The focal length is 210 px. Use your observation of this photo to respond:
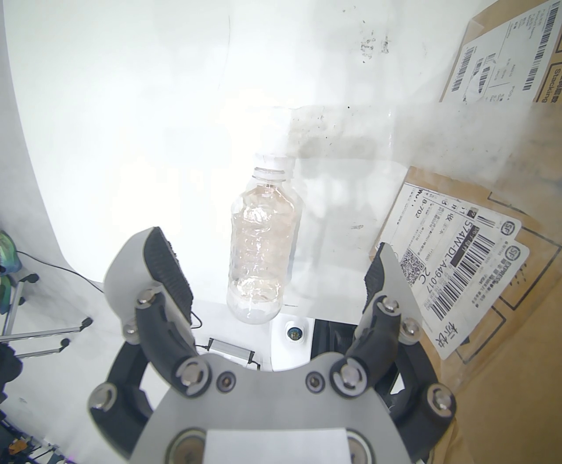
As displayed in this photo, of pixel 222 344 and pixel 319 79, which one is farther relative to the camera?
pixel 222 344

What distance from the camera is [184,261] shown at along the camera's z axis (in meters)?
0.289

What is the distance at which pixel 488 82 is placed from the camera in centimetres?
11.5

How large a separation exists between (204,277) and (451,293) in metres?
0.269

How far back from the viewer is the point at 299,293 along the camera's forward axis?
283 mm

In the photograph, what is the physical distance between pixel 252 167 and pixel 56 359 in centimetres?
258.2

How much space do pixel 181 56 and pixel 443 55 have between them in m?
0.234

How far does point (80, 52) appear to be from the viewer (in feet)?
0.632

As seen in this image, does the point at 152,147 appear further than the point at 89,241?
No

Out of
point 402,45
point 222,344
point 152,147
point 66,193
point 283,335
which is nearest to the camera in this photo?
point 402,45

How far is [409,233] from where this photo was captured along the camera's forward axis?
173 mm

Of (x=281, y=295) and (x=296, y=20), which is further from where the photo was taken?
(x=281, y=295)

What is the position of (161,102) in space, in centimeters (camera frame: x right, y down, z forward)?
(-11.5, -13.5, 20.8)

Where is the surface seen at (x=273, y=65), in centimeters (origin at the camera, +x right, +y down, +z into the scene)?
(0.0, -15.2, 18.4)

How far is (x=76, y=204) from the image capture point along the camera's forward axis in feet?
0.888

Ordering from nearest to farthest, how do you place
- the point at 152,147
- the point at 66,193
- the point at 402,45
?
the point at 402,45
the point at 152,147
the point at 66,193

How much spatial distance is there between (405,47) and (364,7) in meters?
0.047

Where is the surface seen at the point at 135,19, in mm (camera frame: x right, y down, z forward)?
(-130, -203, 177)

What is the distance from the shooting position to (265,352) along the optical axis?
1231mm

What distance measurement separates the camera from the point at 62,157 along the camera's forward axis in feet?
0.801

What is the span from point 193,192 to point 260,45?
0.522ft

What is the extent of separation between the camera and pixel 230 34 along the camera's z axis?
0.581ft

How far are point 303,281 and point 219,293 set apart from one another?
12.3 cm
